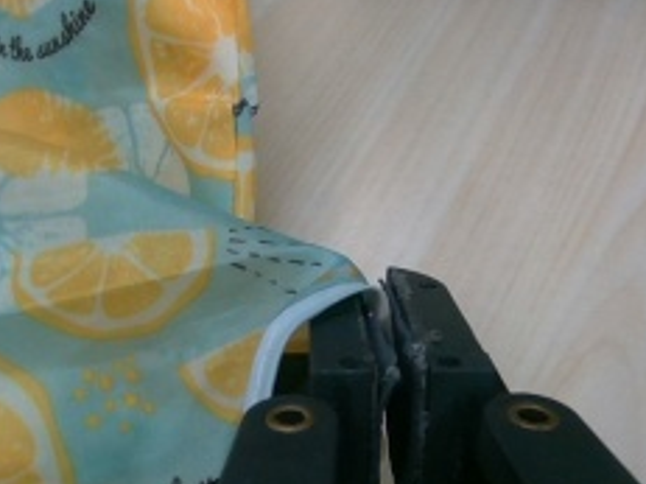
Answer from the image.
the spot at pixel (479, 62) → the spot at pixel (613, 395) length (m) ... 0.110
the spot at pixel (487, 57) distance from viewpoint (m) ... 0.194
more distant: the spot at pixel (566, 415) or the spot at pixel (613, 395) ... spot at pixel (613, 395)
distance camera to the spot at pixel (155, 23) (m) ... 0.170
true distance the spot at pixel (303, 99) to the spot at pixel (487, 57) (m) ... 0.061
